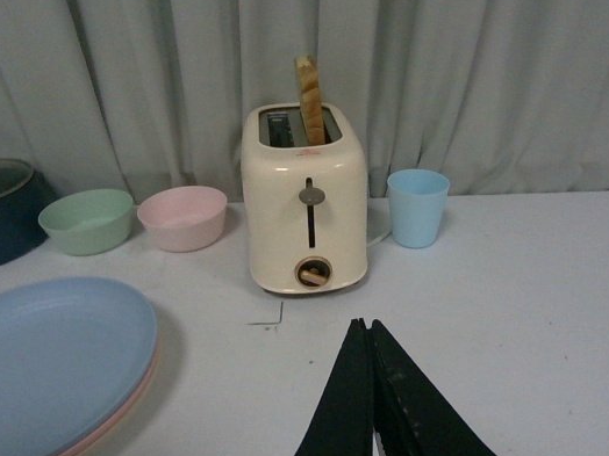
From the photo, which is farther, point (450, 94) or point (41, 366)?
point (450, 94)

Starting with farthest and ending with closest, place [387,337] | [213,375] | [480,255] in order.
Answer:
[480,255] → [213,375] → [387,337]

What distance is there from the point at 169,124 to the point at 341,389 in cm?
59.7

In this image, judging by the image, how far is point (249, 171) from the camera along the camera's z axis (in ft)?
1.50

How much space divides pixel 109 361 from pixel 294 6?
1.449 feet

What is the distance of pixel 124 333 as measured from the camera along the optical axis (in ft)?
1.49

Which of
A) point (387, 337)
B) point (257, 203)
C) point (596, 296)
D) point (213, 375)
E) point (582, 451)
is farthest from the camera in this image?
point (596, 296)

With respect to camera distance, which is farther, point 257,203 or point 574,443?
point 257,203

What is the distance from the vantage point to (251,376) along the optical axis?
0.42m

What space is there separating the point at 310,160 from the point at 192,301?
21.1 cm

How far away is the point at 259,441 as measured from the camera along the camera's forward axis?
364mm

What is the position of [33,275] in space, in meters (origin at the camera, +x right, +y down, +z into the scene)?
(-0.338, 0.059, 0.577)

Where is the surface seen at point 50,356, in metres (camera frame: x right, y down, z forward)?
(-0.243, 0.124, 0.444)

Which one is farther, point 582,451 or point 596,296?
point 596,296

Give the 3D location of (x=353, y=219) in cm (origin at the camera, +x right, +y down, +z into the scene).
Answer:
(5.0, -0.8, 47.2)

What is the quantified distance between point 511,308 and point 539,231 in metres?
0.18

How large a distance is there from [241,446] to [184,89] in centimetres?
43.5

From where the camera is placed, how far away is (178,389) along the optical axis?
0.41m

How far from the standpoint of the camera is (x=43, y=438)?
0.37 m

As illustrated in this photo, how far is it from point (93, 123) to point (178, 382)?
0.39 m

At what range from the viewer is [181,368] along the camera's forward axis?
433mm

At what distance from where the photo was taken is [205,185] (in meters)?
0.69

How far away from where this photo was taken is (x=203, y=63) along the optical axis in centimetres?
57.6
